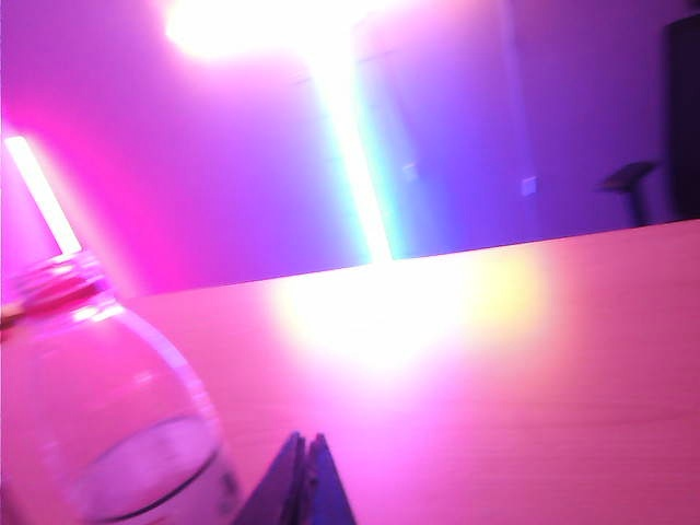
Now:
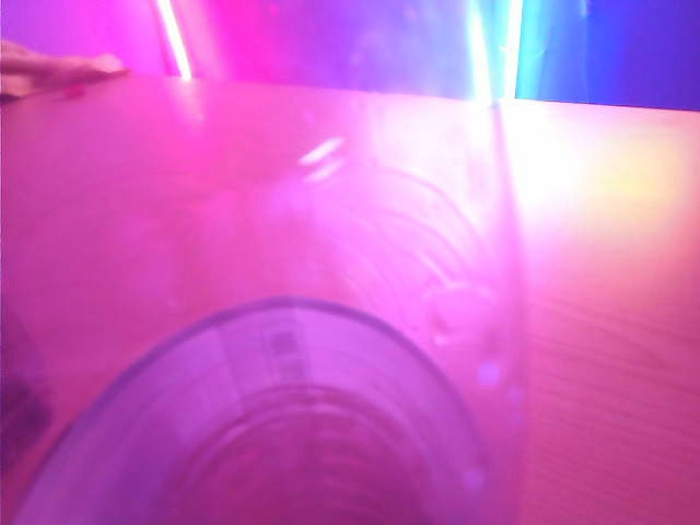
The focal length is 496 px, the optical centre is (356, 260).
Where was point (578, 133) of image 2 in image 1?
[385, 282]
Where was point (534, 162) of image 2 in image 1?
[356, 310]
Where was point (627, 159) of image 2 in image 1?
[412, 294]
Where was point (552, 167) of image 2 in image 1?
[367, 311]
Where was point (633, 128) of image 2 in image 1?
[420, 270]
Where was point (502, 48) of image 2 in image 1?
[362, 210]
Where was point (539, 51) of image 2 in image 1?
[390, 207]
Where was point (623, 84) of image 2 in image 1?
[460, 217]
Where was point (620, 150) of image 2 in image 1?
[409, 288]
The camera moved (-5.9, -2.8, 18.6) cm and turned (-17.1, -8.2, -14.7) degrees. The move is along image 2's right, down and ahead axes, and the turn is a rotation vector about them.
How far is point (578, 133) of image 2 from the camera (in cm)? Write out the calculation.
Same point in image 1: (385, 282)
Lens distortion: small
Without the rotation = (385, 282) rotated by (17.1, 8.2, 14.7) degrees = (472, 148)
Parallax in x = 472 - 578 = -106 px
Pixels from centre = 472 - 356 = 116 px
Depth = (focal length · move right - pixels from centre · move ahead) / parallax = (496 · (-5.9) - 116 · 18.6) / (-106) = (-2926.4 - 2157.6) / (-106) = -5084 / (-106) = 48.0 cm
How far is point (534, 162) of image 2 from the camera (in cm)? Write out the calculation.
Same point in image 1: (356, 310)
Lens distortion: small
Without the rotation = (356, 310) rotated by (17.1, 8.2, 14.7) degrees = (434, 169)
Parallax in x = 434 - 534 = -100 px
Pixels from centre = 434 - 356 = 78 px
Depth = (focal length · move right - pixels from centre · move ahead) / parallax = (496 · (-5.9) - 78 · 18.6) / (-100) = (-2926.4 - 1450.8) / (-100) = -4377.2 / (-100) = 43.8 cm
